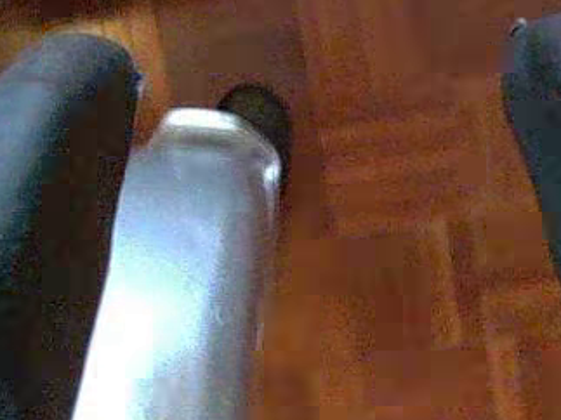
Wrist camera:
Q: From the camera's viewpoint, is the spot at (554, 118) closer in than the spot at (377, 370)?
A: yes
Q: camera to the spot at (311, 311) distance pls
(Unit: cm) Reply in plain English.
A: Estimated at 70.4 cm.
Q: Where along the depth axis is the spot at (344, 101), counting from the camera? (Unit: cm) Reply in plain English.
A: Depth: 64.7 cm.
Q: From the camera's point of view, which is nearer: the spot at (494, 11) or the spot at (560, 103)? Reply in plain English.
A: Going with the spot at (560, 103).
Q: What is the true 3D distance from the spot at (494, 11) to the spot at (560, 103)? (Unit: cm) Reply in plain English.
A: Looks like 58.4 cm.
Q: How far apart are the spot at (311, 311) and the spot at (344, 101) in real space, point to point? (Unit: cm) Reply in plain English.
A: Close to 21.2 cm.
Q: Looking at this photo, what's the depth of the spot at (409, 299)? (Unit: cm) Reply in plain English.
A: That's 69.2 cm.
